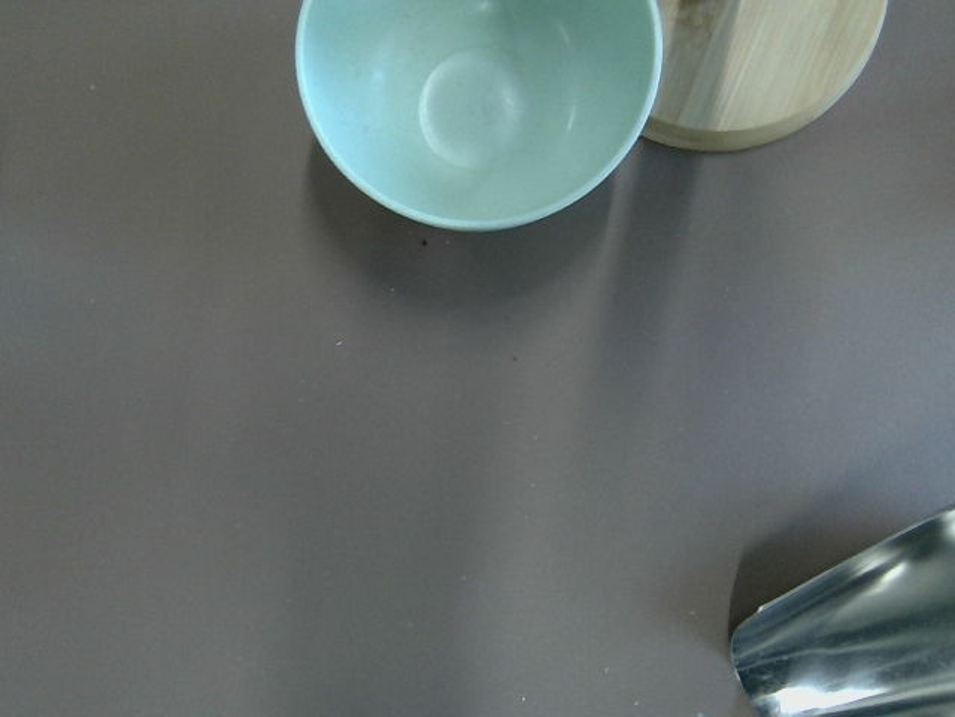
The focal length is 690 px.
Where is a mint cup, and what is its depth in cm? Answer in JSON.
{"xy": [475, 115], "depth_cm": 30.3}
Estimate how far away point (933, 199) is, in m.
0.302
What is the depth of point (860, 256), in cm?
30.1
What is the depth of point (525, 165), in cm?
29.4
